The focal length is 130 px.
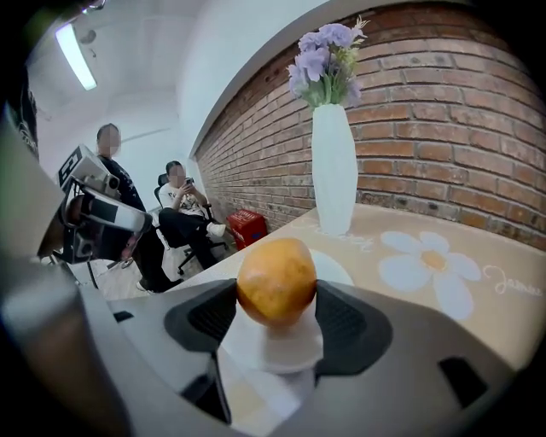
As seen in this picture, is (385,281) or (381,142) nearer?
(385,281)

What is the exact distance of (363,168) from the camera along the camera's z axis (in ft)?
1.29

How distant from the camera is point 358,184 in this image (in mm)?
427

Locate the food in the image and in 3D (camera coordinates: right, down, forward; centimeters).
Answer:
(276, 282), at (0.2, 4.2, 7.9)

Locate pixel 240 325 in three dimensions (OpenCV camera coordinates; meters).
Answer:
(-0.032, 0.102, 0.100)

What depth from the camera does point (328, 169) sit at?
0.19 m

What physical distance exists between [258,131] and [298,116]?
0.31 m

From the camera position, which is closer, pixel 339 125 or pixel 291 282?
pixel 291 282

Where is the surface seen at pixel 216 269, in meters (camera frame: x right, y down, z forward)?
(-0.095, 0.083, 0.195)

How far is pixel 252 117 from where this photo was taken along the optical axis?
0.70m

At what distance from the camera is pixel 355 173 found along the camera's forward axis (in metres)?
0.17

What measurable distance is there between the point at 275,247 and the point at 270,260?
12 millimetres

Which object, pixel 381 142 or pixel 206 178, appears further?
pixel 206 178

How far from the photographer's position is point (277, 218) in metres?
0.91

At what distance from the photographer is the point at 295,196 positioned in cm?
70.0

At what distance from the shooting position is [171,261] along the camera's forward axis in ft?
4.93

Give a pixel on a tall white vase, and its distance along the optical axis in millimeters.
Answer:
(333, 171), 183 millimeters

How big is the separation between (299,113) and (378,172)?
41.7cm

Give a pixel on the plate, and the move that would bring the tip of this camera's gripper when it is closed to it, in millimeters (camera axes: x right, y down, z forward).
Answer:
(334,268), offset (83, 9, 40)

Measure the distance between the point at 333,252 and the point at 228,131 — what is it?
124.6 centimetres
